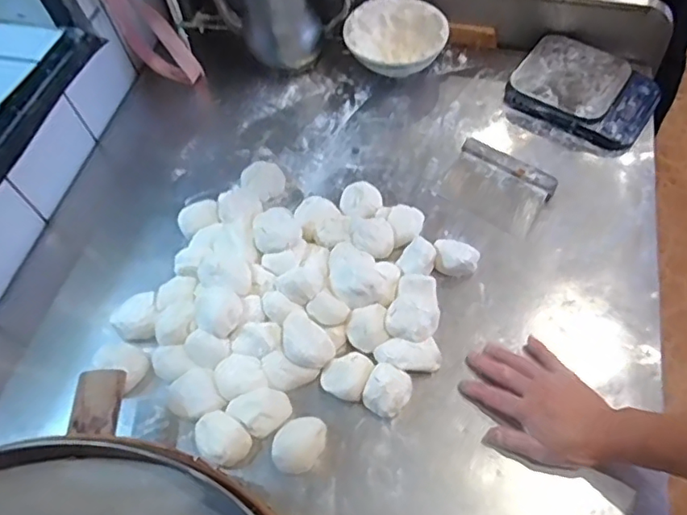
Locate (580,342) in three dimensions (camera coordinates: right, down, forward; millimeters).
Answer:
(285, 101, 639)

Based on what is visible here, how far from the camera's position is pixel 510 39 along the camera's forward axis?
93.3cm

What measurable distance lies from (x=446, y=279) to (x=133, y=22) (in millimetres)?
605

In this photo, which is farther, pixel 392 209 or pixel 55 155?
pixel 55 155

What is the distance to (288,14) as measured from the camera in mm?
898

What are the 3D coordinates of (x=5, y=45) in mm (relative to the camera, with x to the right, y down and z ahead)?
(-435, -272, 850)

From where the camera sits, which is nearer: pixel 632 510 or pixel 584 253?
pixel 632 510

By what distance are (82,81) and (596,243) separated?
742 mm

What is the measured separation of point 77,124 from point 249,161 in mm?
238

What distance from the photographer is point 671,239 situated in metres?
1.557

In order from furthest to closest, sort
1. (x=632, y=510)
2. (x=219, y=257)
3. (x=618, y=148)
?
(x=618, y=148), (x=219, y=257), (x=632, y=510)

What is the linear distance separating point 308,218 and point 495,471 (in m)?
0.390

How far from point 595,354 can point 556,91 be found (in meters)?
0.405

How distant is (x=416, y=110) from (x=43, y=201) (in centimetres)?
52.8

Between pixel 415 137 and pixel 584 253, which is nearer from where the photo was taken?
pixel 584 253

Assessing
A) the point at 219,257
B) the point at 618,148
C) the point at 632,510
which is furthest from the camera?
the point at 618,148

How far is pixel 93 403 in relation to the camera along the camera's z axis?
596 millimetres

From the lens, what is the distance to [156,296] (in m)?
0.720

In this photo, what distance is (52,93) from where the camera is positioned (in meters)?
0.796

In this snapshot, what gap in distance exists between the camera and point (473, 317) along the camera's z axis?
67.1 cm

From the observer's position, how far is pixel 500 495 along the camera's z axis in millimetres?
546

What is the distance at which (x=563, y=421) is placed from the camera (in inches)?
21.01

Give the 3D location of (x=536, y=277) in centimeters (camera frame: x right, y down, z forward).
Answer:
(24.6, 2.6, 69.1)
